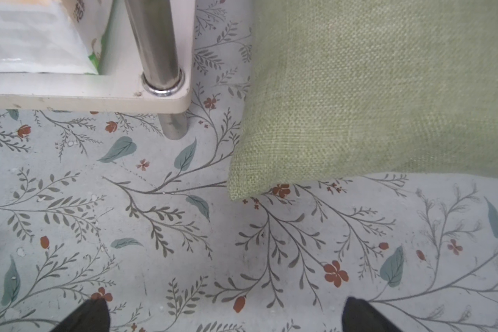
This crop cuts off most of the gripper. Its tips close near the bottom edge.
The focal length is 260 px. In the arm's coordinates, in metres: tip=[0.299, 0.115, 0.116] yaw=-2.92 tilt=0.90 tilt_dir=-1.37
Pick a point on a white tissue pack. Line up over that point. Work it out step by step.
White tissue pack: pixel (12, 8)
Where the gripper would land: (222, 308)
Gap right in the picture ≈ -0.113 m
Gap up in the picture ≈ 0.133 m
Picture right, in the arm's axes = (cos(yaw), sin(yaw)) = (cos(-2.92), sin(-2.92)) = (-0.976, -0.220)
Picture up, in the arm's axes = (-sin(yaw), cos(yaw)) = (0.220, -0.976)
Move = gap right · picture right + gap up · picture up = -0.113 · (-0.976, -0.220) + 0.133 · (0.220, -0.976) = (0.140, -0.105) m
Goal = tip + move = (0.299, 0.115) + (0.140, -0.105) = (0.439, 0.010) m
Length of the move = √(0.140² + (-0.105)²) = 0.175 m
Lined up to begin with (within 0.02 m)? 0.175 ≥ 0.02, so no
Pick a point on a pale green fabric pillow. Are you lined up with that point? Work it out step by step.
Pale green fabric pillow: pixel (423, 52)
Where the gripper would land: (222, 308)
Gap right in the picture ≈ 0.105 m
Gap up in the picture ≈ 0.118 m
Picture right, in the arm's axes = (cos(yaw), sin(yaw)) = (cos(-2.92), sin(-2.92)) = (-0.976, -0.220)
Picture up, in the arm's axes = (-sin(yaw), cos(yaw)) = (0.220, -0.976)
Move = gap right · picture right + gap up · picture up = 0.105 · (-0.976, -0.220) + 0.118 · (0.220, -0.976) = (-0.077, -0.138) m
Goal = tip + move = (0.299, 0.115) + (-0.077, -0.138) = (0.222, -0.023) m
Length of the move = √((-0.077)² + (-0.138)²) = 0.158 m
Lined up (within 0.02 m)? 0.158 ≥ 0.02, so no
